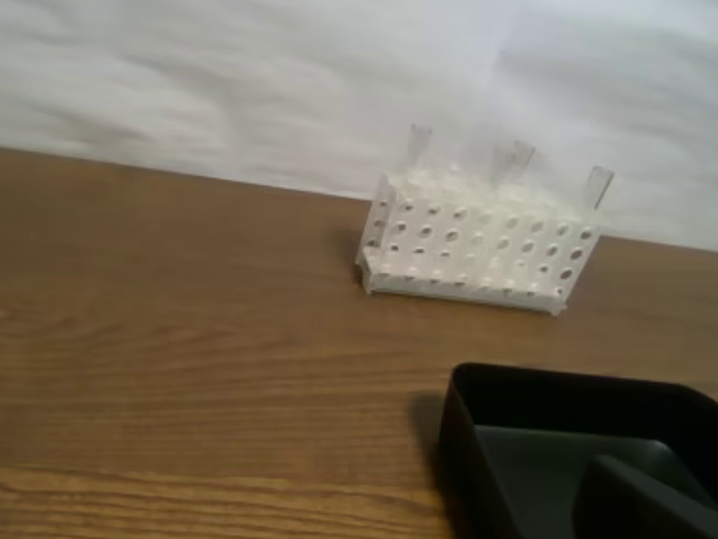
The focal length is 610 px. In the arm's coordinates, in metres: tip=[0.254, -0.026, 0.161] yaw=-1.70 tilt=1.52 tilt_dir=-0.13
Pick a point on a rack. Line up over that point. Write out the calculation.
Rack: pixel (481, 244)
Going straight down, the gripper lands: below the image
Error right in the image ~ 0.174 m
Error up in the image ~ 0.366 m
Image right, in the arm's axes = (cos(yaw), sin(yaw)) = (cos(-1.70), sin(-1.70)) = (-0.129, -0.992)
Image up, in the arm's axes = (-sin(yaw), cos(yaw)) = (0.992, -0.129)
Move = error right * image right + error up * image up = 0.174 * (-0.129, -0.992) + 0.366 * (0.992, -0.129) = (0.341, -0.220) m
Goal = tip + move = (0.254, -0.026) + (0.341, -0.220) = (0.595, -0.246) m
Distance to move = sqrt(0.341**2 + (-0.220)**2) = 0.406 m
Already lined up (within 0.02 m)? 0.406 >= 0.02, so no
